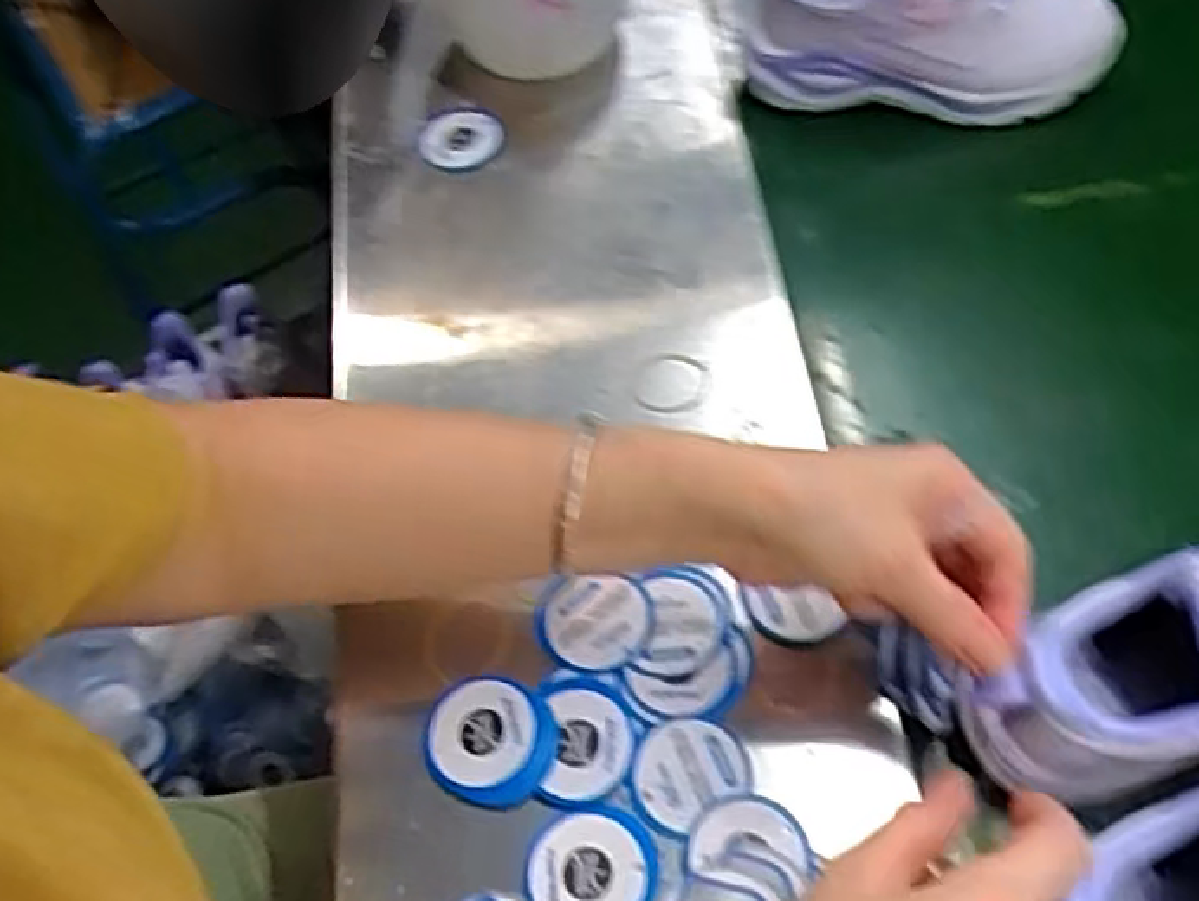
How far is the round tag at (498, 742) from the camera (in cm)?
44.7
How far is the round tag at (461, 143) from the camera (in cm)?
63.7
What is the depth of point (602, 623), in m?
0.469
